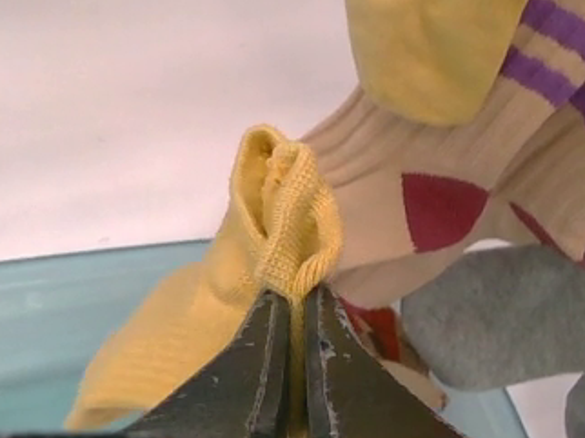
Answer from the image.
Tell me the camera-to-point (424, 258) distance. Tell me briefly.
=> The z-distance from the camera to point (424, 258) is 347 millimetres.
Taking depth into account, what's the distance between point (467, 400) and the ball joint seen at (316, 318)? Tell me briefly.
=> No ball joint in view, so I can't say.
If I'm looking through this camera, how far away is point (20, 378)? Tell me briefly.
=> Point (20, 378) sits 420 millimetres from the camera.
